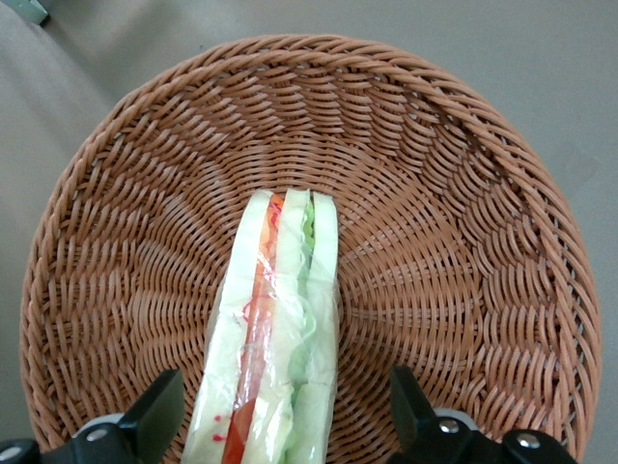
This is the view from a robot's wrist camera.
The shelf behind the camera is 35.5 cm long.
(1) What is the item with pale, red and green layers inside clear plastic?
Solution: It is a wrapped sandwich.
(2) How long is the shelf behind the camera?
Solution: The shelf is 35.5 cm long.
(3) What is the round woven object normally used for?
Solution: Holding or carrying things
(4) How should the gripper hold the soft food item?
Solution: Grip it gently from both sides so that it isn't squashed.
(5) How far are the spot at [400, 313] and the reddish-brown wicker basket at [463, 222] from each other? I need it in millimeters. Format: JSON
Solution: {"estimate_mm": 63}
(6) Looking at this photo, is the reddish-brown wicker basket at [463, 222] or the sandwich at [274, 328] farther from where the picture was taken? Format: JSON
Solution: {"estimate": "reddish-brown wicker basket"}
(7) Quick check: how far is the sandwich at [274, 328] from the spot at [36, 25]? I need it in millimeters. Format: JSON
Solution: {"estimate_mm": 324}
